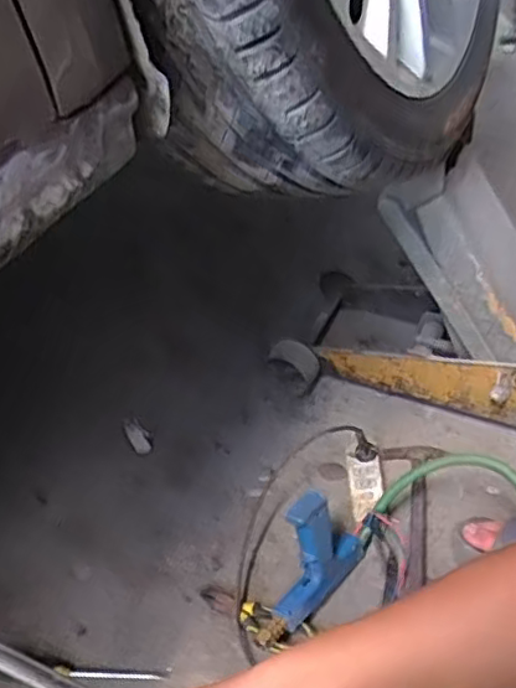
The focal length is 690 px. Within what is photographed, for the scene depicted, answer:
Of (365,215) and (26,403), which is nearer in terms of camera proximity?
(26,403)

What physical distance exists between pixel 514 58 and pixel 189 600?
1774 millimetres

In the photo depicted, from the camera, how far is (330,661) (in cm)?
41.7

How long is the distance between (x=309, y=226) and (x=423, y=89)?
630 mm

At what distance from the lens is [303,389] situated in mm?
1273

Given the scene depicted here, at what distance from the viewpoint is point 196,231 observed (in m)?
1.445

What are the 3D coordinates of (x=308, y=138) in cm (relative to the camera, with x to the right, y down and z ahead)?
(5.1, -17.2, 69.2)

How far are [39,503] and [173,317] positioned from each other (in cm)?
44.4

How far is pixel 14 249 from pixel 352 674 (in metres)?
0.375

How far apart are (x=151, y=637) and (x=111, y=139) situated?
2.205ft

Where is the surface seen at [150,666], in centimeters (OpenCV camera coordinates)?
(-15.5, 45.5, 92.6)

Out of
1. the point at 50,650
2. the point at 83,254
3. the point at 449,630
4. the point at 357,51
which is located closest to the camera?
the point at 449,630

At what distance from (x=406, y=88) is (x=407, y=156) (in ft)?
0.223

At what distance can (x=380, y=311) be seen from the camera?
4.478 feet

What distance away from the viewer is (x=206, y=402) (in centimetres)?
133.1

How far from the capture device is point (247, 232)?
145.8 cm

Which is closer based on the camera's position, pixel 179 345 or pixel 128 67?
pixel 128 67

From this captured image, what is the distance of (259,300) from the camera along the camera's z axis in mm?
1443

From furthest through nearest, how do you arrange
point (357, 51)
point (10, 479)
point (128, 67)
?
1. point (10, 479)
2. point (357, 51)
3. point (128, 67)

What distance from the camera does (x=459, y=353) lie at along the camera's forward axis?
1.094 meters

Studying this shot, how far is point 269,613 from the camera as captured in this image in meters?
0.940

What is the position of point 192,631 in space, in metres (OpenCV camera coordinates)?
(-0.097, 0.416, 0.951)

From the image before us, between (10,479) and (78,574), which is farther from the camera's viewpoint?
(10,479)
